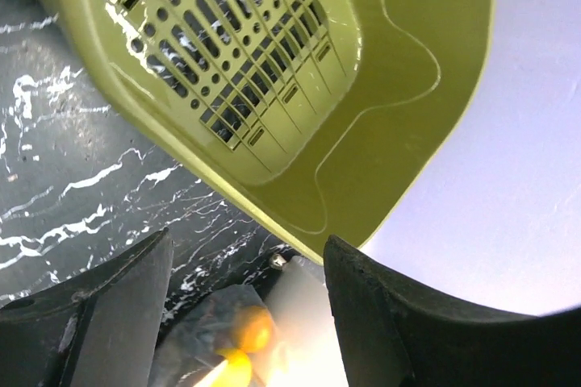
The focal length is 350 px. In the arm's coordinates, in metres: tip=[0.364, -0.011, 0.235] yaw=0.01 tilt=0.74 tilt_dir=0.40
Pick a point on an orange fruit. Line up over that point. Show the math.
Orange fruit: pixel (252, 322)
Where the gripper would land: (79, 104)
Offset right in the image ≈ 0.119 m
Offset up in the image ≈ -0.314 m
Image right, in the arm's axes = (cos(yaw), sin(yaw)) = (cos(0.01), sin(0.01)) = (1.000, 0.010)
Image up, in the arm's axes = (-sin(yaw), cos(yaw)) = (-0.010, 1.000)
Move = offset right * image right + offset up * image up = 0.119 * (1.000, 0.010) + (-0.314) * (-0.010, 1.000) = (0.122, -0.313) m
Target = tip + move = (0.364, -0.011) + (0.122, -0.313) = (0.486, -0.324) m
Length of the move = sqrt(0.122^2 + (-0.313)^2) = 0.336 m
Lined up before moving (within 0.02 m)? 0.336 >= 0.02, so no
